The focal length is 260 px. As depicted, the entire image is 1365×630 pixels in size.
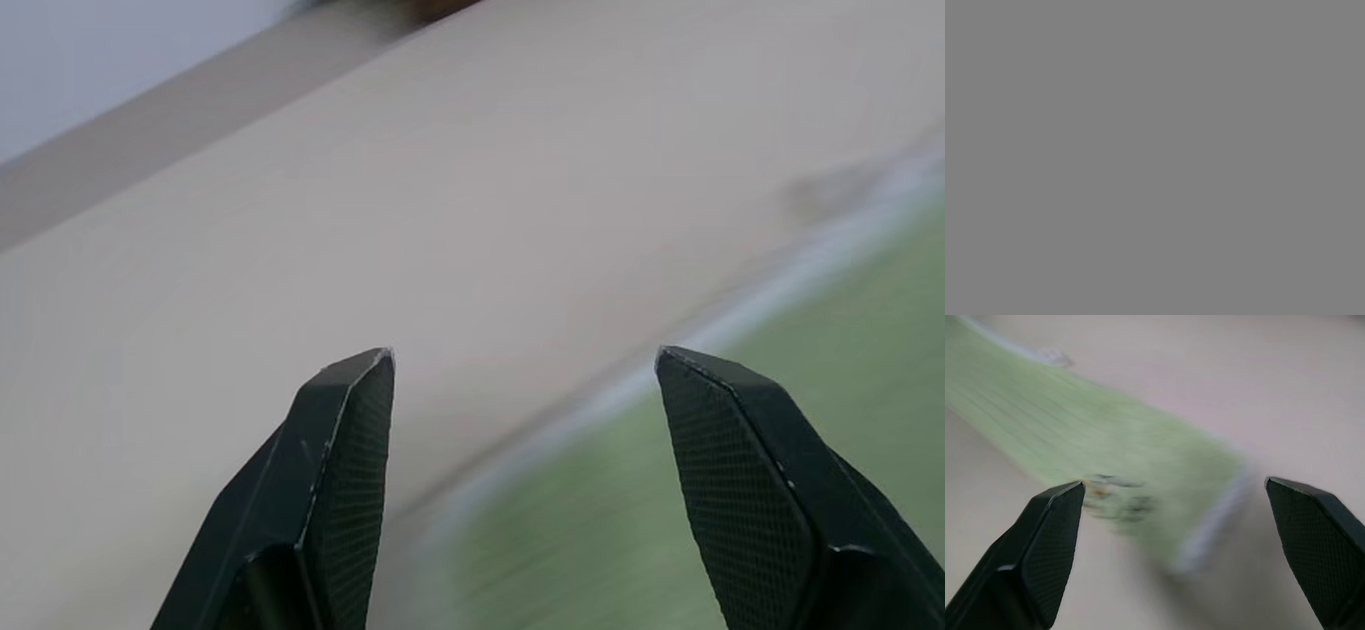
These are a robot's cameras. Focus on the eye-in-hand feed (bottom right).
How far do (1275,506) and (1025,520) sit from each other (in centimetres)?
8.3

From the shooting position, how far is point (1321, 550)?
68 millimetres

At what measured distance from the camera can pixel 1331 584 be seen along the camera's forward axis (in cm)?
6.5

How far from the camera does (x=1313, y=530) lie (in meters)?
0.072

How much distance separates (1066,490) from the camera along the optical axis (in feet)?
0.270

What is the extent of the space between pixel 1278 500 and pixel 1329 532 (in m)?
0.027

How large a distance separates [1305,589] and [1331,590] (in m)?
0.012

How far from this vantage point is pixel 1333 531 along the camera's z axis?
0.209ft

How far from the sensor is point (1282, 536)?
90 mm

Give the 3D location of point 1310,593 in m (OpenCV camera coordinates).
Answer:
(0.045, 0.035, 0.073)

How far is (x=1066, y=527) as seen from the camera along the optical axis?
79 mm

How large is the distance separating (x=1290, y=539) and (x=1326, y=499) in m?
0.020

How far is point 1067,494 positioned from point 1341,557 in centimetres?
7.6

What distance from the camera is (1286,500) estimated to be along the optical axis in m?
0.087

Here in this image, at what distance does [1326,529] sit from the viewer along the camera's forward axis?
0.066m

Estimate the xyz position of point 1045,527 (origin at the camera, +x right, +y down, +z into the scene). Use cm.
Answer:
(-2.7, 1.4, 6.5)

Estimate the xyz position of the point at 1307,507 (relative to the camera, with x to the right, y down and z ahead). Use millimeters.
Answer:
(45, 10, 74)

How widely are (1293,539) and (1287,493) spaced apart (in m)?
0.015
